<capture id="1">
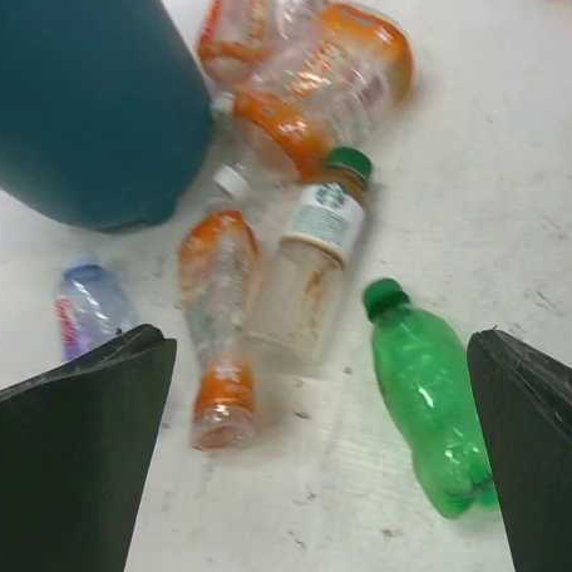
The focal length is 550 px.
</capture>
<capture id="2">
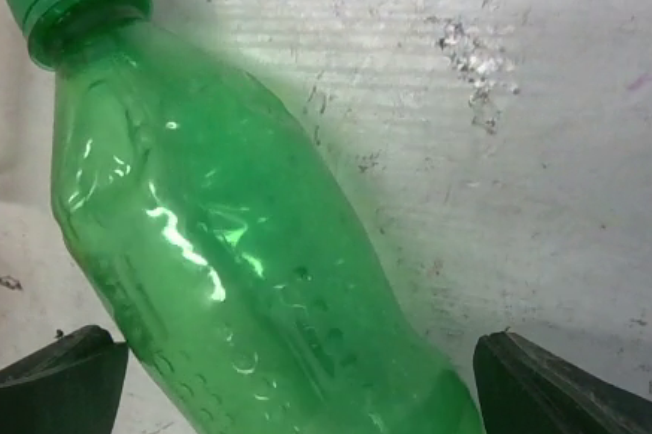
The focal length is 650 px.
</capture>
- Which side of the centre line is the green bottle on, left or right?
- Left.
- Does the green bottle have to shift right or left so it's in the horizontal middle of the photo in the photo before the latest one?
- Left.
